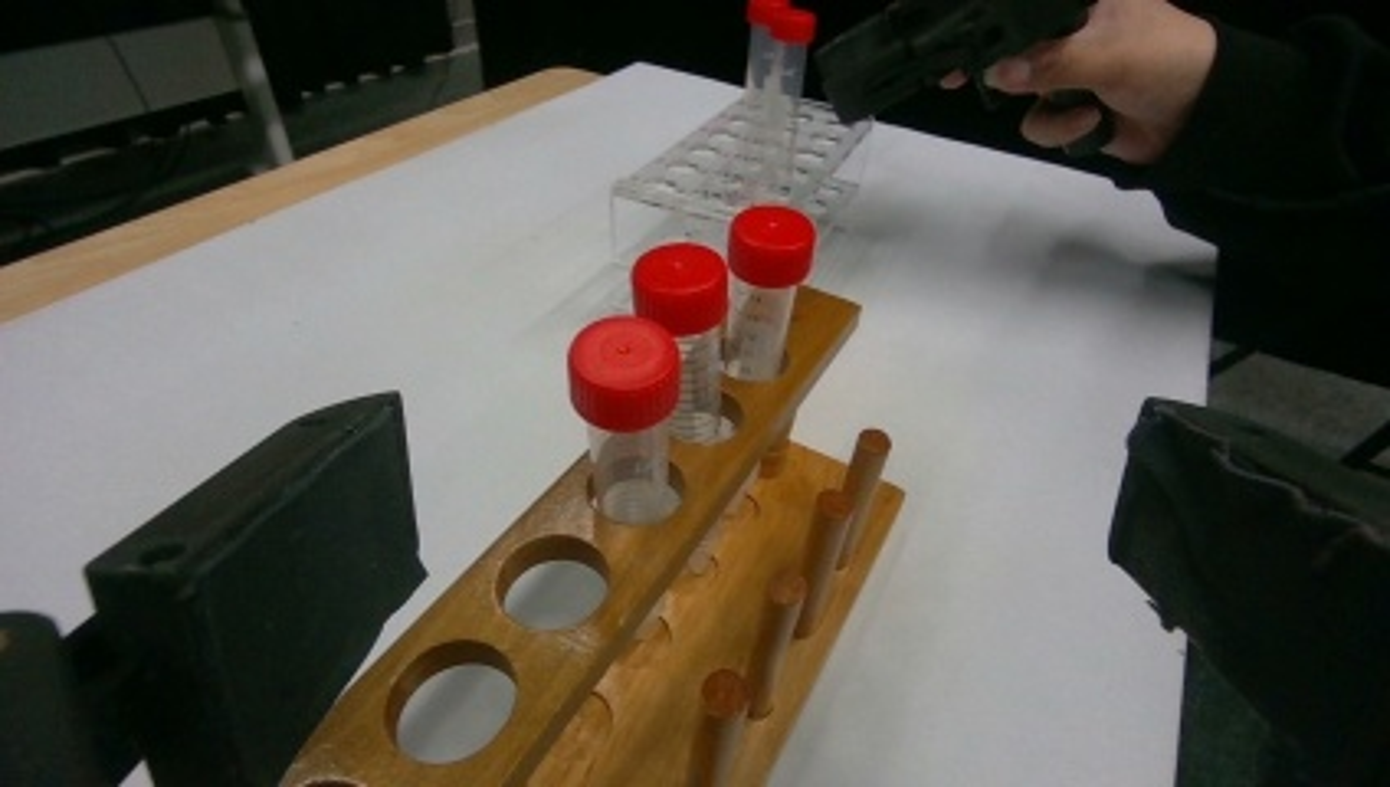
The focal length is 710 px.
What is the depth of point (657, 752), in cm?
18.9
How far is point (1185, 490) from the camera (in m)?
0.078
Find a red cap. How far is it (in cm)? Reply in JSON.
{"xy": [624, 355], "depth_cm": 12.9}
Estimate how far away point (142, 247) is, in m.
0.425
